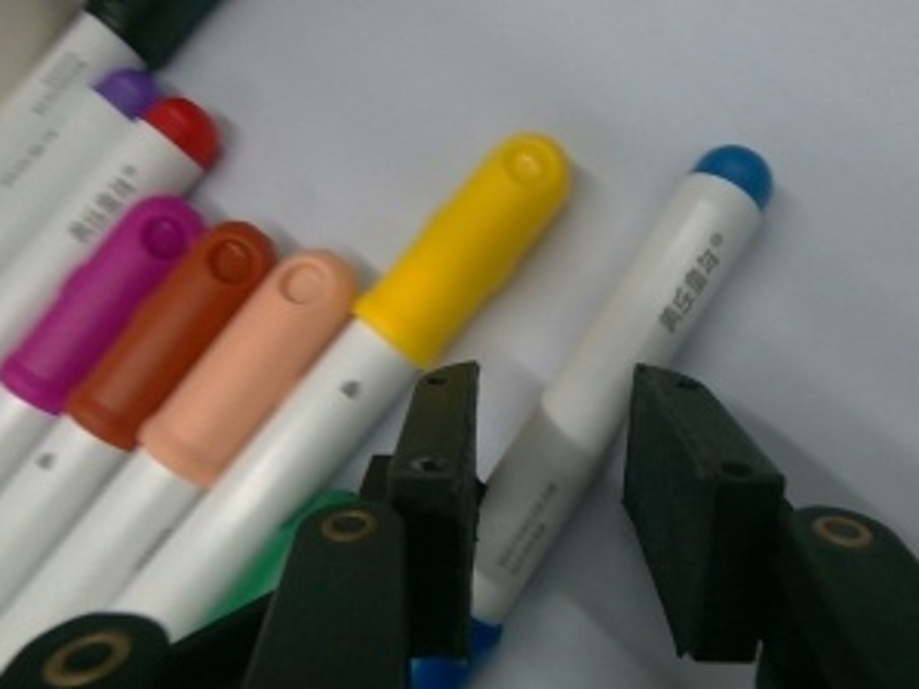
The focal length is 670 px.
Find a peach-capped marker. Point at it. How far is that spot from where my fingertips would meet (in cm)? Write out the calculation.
Where the fingertips would meet: pixel (540, 421), depth ≈ 11.2 cm
Peach-capped marker: pixel (290, 318), depth ≈ 11.6 cm
Ahead = object depth - fingertip depth = 11.6 - 11.2 = 0.4 cm
Right of the fingertips ≈ -4.3 cm
Down from the fingertips ≈ -1.8 cm
Distance = √(ahead² + right² + down²) = √(0.4² + (-4.3)² + (-1.8)²) = 4.7 cm
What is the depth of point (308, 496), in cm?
11.4
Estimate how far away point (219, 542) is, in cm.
11.1
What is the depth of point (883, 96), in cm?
12.2
